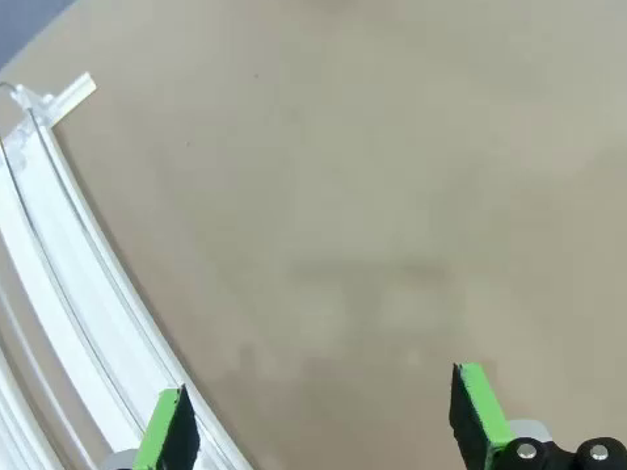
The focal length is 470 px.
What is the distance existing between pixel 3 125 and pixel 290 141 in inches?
8.65

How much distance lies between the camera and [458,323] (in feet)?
0.769

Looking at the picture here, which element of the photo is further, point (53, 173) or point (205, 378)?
point (53, 173)

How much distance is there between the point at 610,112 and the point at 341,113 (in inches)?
6.45

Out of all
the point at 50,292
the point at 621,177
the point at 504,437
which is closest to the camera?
the point at 504,437

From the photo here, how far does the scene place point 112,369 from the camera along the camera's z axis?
0.814 feet

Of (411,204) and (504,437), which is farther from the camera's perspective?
(411,204)

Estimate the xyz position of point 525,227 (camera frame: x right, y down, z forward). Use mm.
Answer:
(114, -5, 238)

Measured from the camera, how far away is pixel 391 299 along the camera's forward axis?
0.791ft

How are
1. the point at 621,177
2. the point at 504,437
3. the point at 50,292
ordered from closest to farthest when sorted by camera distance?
the point at 504,437
the point at 621,177
the point at 50,292

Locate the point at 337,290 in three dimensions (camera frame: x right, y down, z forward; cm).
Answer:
(1.3, 2.9, 24.5)

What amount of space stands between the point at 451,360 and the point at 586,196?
11.9cm

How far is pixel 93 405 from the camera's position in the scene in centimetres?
24.6

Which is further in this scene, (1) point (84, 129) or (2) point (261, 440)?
(1) point (84, 129)

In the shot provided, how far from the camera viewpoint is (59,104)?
28.6cm

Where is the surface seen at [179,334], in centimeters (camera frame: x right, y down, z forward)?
(-7.5, 5.5, 25.1)

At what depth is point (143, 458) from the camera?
102 mm

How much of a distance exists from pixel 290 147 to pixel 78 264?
0.145 metres

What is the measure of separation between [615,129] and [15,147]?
39.1 cm

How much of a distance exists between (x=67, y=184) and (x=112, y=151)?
0.115 feet

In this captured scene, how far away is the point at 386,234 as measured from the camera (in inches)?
9.72

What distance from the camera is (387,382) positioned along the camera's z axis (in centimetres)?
23.4

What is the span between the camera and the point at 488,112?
250mm
